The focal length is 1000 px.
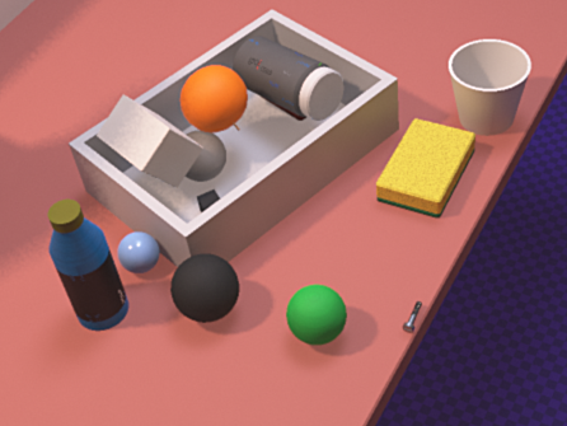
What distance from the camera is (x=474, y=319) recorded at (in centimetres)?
176.6

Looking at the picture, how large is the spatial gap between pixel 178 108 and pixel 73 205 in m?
0.276

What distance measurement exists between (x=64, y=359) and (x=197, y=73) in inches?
12.88

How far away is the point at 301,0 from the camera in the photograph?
1.317 metres

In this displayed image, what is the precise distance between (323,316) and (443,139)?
276mm

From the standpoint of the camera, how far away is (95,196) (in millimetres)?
1101

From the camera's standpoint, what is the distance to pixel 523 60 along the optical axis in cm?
108.2

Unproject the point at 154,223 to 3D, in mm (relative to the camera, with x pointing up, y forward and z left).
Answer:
(-10, 1001, 130)

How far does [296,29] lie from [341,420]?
47.8 centimetres

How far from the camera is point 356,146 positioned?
1087mm

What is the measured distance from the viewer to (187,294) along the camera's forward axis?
3.062ft

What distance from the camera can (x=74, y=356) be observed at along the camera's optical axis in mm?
966

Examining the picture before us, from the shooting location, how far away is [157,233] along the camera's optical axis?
39.92 inches

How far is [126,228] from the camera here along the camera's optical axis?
107.4 cm

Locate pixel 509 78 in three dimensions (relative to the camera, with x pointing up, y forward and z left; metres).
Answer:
(0.150, 1.113, -0.251)

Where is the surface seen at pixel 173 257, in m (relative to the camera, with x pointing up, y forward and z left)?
(-0.046, 1.019, 0.113)

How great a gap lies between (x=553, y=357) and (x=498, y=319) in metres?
0.116
